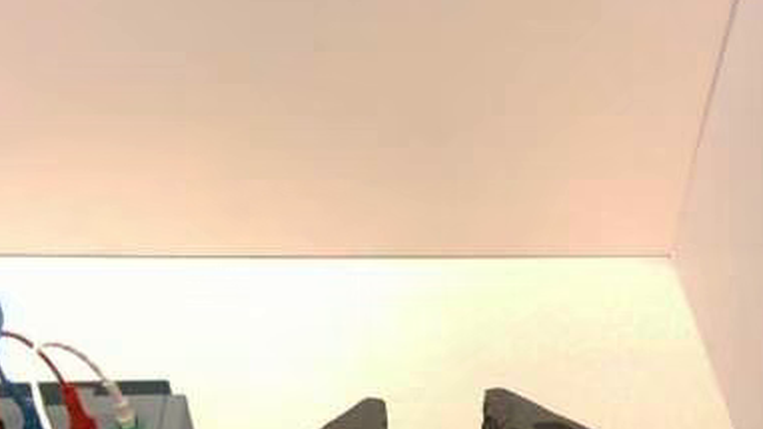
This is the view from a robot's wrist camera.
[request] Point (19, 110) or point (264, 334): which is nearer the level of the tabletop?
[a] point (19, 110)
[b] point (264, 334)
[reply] [b] point (264, 334)
